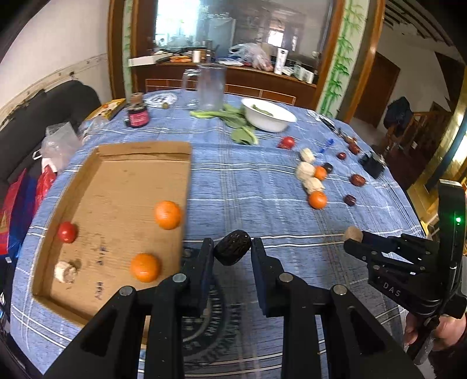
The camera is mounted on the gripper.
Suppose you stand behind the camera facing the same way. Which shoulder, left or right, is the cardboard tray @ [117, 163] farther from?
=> right
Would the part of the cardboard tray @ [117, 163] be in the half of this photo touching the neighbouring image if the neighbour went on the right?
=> no
